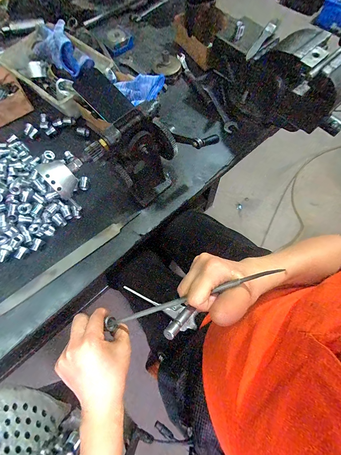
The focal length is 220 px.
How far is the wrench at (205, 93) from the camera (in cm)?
55.3
